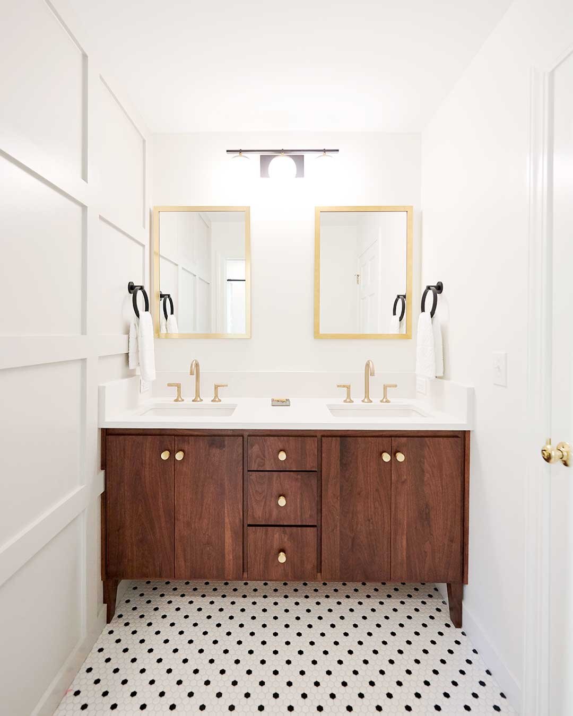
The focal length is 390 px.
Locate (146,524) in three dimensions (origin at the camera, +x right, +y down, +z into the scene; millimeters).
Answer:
(-603, 718, 1685)

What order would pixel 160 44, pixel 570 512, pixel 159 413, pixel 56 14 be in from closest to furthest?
pixel 570 512, pixel 56 14, pixel 160 44, pixel 159 413

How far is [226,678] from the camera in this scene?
1.43m

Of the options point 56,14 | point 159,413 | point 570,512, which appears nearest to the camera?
point 570,512

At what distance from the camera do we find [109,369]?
70.2 inches

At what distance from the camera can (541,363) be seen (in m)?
1.20

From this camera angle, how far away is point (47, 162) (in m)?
1.26

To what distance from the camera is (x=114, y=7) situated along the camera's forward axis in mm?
1412

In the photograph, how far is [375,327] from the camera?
2232 millimetres

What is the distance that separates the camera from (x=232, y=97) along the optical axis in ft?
6.23

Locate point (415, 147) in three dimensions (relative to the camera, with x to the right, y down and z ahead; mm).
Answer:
(732, -1197, 2221)

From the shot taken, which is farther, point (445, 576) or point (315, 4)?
point (445, 576)

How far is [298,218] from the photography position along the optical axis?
224cm

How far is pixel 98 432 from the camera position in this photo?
1677mm

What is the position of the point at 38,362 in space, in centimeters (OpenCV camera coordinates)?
(-78, 1, 122)

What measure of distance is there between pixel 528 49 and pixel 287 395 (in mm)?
1761

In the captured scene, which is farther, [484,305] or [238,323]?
[238,323]

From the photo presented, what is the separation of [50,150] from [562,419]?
1.80 metres

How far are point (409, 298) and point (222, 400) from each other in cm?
121

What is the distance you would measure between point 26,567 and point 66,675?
20.8 inches

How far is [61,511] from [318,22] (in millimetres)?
2016

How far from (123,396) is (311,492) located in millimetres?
991
